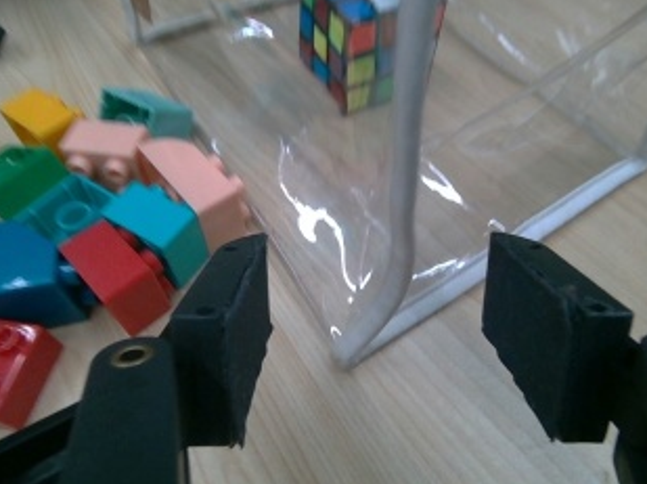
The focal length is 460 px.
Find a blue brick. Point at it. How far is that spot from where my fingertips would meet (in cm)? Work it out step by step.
Where the fingertips would meet: at (374, 261), depth ≈ 11.2 cm
Blue brick: at (155, 218), depth ≈ 17.3 cm
Forward = object depth − fingertip depth = 17.3 − 11.2 = 6.1 cm
Right of the fingertips ≈ -7.8 cm
Down from the fingertips ≈ -1.3 cm
Distance = √(forward² + right² + down²) = √(6.1² + (-7.8)² + (-1.3)²) = 10.0 cm
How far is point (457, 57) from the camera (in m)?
0.295
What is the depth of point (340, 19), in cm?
21.9
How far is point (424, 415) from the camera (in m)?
0.166
